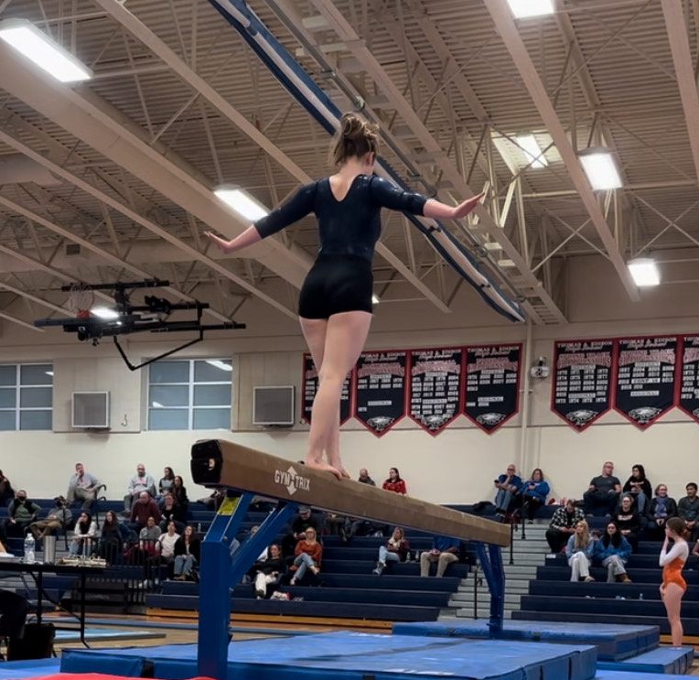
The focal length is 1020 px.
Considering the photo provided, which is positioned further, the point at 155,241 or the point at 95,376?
the point at 95,376

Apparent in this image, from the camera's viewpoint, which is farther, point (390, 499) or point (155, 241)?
point (155, 241)

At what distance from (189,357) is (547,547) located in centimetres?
1034

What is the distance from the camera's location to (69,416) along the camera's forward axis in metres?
26.6

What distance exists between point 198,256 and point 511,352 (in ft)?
26.2

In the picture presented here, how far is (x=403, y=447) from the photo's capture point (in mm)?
23750

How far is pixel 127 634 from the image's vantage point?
12.3 meters

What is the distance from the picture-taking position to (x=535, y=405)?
22.8m

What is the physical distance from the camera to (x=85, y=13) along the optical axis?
38.8 ft

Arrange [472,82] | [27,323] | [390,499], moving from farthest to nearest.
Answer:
[27,323] > [472,82] > [390,499]

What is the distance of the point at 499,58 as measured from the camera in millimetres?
13520

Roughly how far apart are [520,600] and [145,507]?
868 cm

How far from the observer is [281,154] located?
14054mm

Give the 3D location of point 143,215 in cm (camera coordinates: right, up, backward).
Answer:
(-360, 217, -1772)

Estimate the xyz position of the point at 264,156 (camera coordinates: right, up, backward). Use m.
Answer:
(-1.40, 3.04, -16.80)

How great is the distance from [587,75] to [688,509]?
9479 mm

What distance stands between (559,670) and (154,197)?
14.7 metres

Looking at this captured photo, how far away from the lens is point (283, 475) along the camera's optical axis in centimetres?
461

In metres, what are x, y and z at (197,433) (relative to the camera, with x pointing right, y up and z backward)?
(-3.80, -2.33, -25.38)

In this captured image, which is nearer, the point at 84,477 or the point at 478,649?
the point at 478,649

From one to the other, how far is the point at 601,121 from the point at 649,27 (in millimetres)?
2259

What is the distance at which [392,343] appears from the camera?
2423 centimetres

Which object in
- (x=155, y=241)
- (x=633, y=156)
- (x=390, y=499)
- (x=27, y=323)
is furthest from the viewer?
(x=27, y=323)
